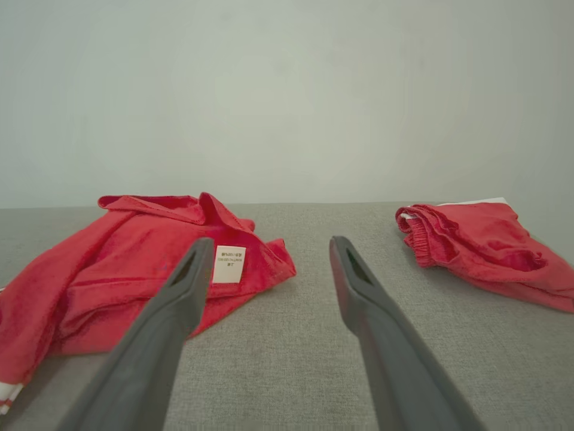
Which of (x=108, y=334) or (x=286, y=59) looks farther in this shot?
(x=286, y=59)

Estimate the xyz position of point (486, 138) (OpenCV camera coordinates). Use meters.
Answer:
(0.398, -0.153, 0.598)

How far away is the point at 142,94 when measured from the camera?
0.587 metres

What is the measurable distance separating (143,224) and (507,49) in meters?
0.665

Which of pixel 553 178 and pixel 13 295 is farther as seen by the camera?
pixel 553 178

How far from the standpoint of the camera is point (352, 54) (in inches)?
21.68

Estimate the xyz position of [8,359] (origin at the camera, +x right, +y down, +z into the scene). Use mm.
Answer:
(-182, 93, 175)

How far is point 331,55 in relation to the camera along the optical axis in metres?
0.553

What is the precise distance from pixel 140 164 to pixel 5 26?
1.128ft

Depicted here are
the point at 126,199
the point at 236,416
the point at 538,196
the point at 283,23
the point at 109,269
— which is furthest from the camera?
the point at 538,196

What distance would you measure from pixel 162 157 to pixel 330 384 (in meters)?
0.580

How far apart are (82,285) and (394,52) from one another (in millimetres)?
591

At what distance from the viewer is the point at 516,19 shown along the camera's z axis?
518 millimetres

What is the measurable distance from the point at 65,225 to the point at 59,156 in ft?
1.069

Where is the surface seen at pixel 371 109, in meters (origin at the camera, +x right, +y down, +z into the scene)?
(0.162, -0.204, 0.586)

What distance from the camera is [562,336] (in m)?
0.233

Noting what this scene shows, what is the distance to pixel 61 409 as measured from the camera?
17.6 cm

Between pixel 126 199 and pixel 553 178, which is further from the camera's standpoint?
pixel 553 178

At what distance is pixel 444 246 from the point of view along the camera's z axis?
279mm

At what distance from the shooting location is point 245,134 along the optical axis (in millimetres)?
610

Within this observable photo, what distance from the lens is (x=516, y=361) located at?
0.693 ft

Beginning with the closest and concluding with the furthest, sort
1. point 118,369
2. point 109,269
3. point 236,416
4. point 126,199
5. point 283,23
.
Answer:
point 118,369 → point 236,416 → point 109,269 → point 126,199 → point 283,23

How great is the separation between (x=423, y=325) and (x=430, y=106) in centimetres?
48.0
